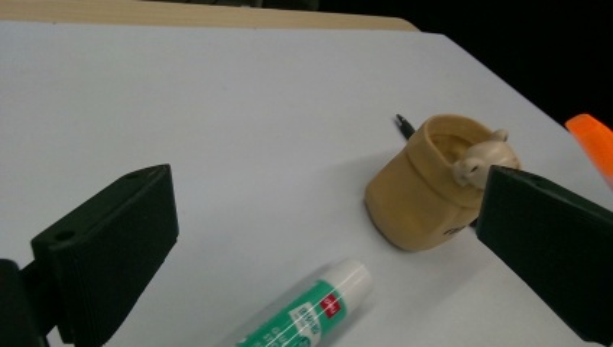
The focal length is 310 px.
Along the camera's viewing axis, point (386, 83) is 394 millimeters out.
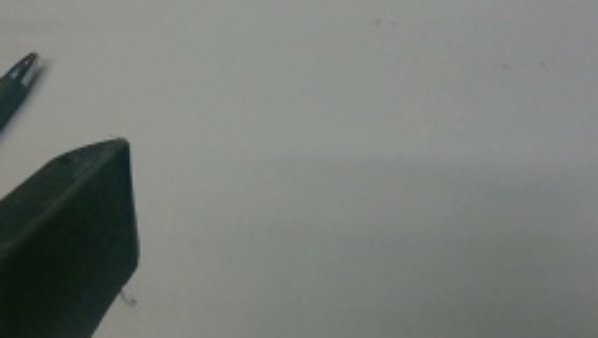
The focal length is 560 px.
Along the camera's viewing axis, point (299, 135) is 193 millimeters out.
